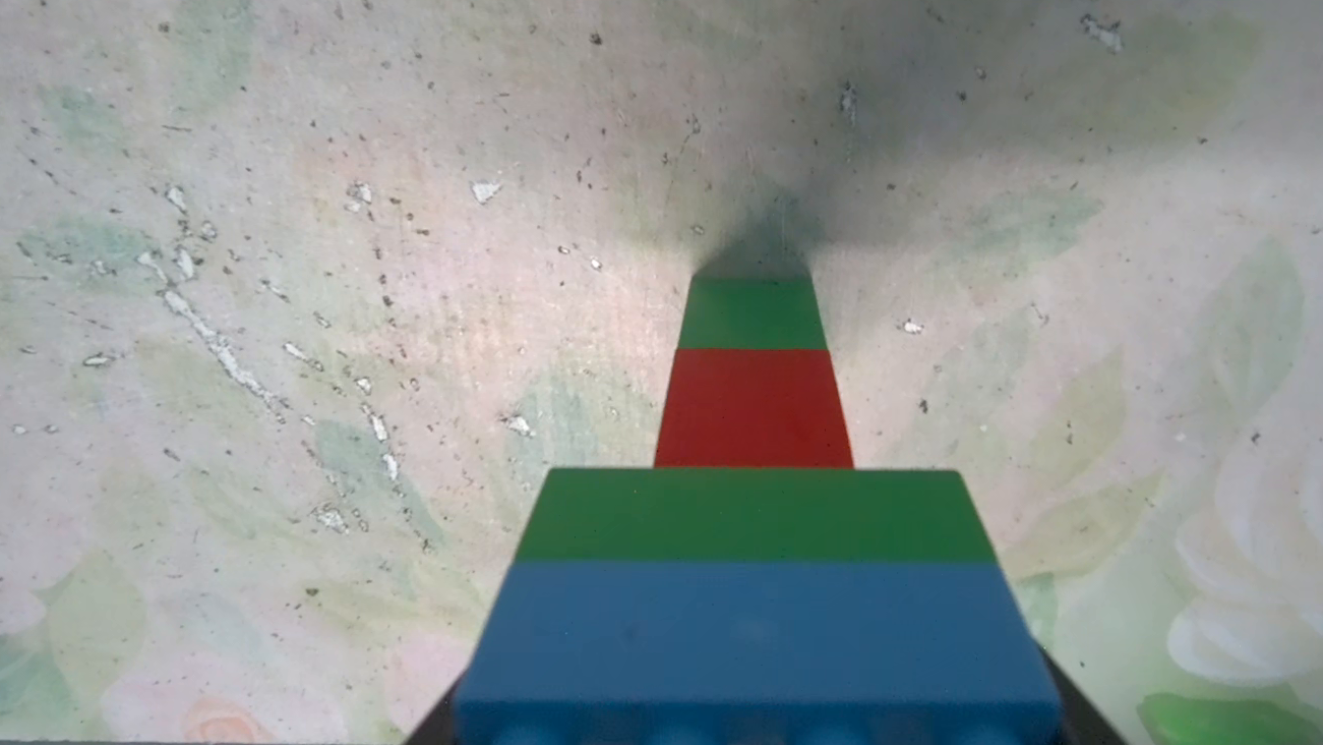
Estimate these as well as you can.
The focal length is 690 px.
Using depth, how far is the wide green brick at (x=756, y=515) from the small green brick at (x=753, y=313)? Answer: 7.6 centimeters.
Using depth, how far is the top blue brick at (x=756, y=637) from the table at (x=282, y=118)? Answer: 16.3 centimeters.
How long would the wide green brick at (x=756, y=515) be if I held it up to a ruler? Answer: 5.5 centimeters.
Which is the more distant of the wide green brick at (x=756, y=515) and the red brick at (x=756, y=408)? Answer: The red brick.
